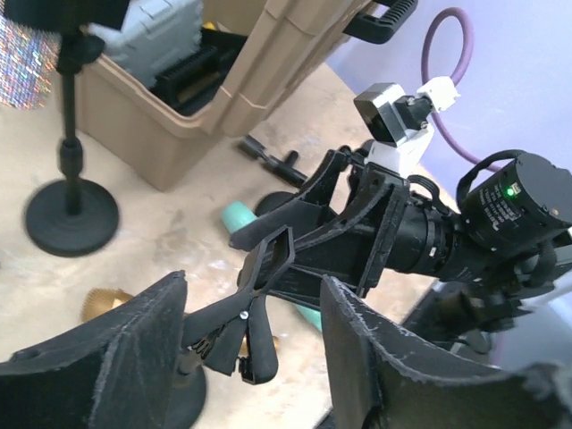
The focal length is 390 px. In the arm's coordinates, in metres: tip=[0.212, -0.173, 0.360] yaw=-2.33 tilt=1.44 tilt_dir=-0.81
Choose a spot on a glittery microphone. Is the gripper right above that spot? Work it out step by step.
Glittery microphone: pixel (21, 46)
Where the gripper would land: (226, 313)
Gap right in the image ≈ -0.139 m
Gap up in the image ≈ 0.156 m
Image right, in the arm's axes = (cos(yaw), sin(yaw)) = (cos(-2.33), sin(-2.33)) = (-0.688, -0.725)
Image up, in the arm's axes = (-sin(yaw), cos(yaw)) = (0.725, -0.688)
Move = gap right × image right + gap up × image up = -0.139 × (-0.688, -0.725) + 0.156 × (0.725, -0.688) = (0.209, -0.007) m
Target = tip + move = (0.212, -0.173) + (0.209, -0.007) = (0.421, -0.180) m
Length of the move = √(0.209² + (-0.007)²) = 0.209 m
Lined up (within 0.02 m)? 0.209 ≥ 0.02, so no
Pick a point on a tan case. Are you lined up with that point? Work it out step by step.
Tan case: pixel (161, 140)
Where the gripper would land: (226, 313)
Gap right in the image ≈ -0.048 m
Gap up in the image ≈ 0.269 m
Image right, in the arm's axes = (cos(yaw), sin(yaw)) = (cos(-2.33), sin(-2.33)) = (-0.688, -0.725)
Image up, in the arm's axes = (-sin(yaw), cos(yaw)) = (0.725, -0.688)
Move = gap right × image right + gap up × image up = -0.048 × (-0.688, -0.725) + 0.269 × (0.725, -0.688) = (0.228, -0.150) m
Target = tip + move = (0.212, -0.173) + (0.228, -0.150) = (0.440, -0.323) m
Length of the move = √(0.228² + (-0.150)²) = 0.273 m
Lined up (within 0.02 m)? 0.273 ≥ 0.02, so no
